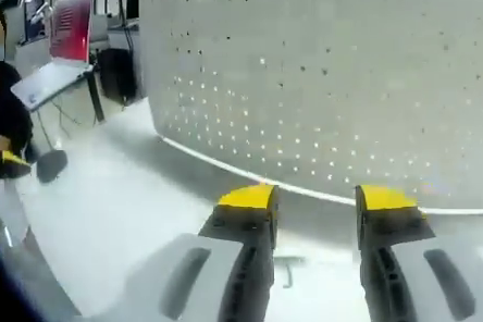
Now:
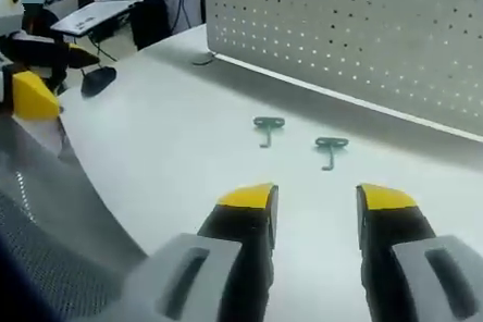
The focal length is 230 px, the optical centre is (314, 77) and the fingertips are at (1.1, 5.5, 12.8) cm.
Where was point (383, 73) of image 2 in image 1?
[348, 153]
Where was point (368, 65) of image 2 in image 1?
[329, 146]
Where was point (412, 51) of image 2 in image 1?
[382, 123]
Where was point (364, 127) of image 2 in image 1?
[331, 225]
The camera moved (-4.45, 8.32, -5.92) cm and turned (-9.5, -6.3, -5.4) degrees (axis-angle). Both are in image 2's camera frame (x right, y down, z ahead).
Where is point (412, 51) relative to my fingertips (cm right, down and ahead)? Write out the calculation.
Match in image 1: (382, 123)
Lens distortion: too large to triangulate
Depth ≈ 33.3 cm
Right of the camera ≈ 15.3 cm
Down from the camera ≈ -4.1 cm
Offset = (right, down, depth) - fingertips = (15.3, -4.1, 33.3) - (1.1, 5.5, 12.8) = (14.2, -9.6, 20.5) cm
Would the fingertips close on that exact spot? no
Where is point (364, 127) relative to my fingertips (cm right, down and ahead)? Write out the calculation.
Match in image 1: (331, 225)
Lens distortion: too large to triangulate
Depth ≈ 35.6 cm
Right of the camera ≈ 8.1 cm
Down from the camera ≈ 8.0 cm
Offset = (right, down, depth) - fingertips = (8.1, 8.0, 35.6) - (1.1, 5.5, 12.8) = (7.0, 2.5, 22.8) cm
Would the fingertips close on that exact spot? no
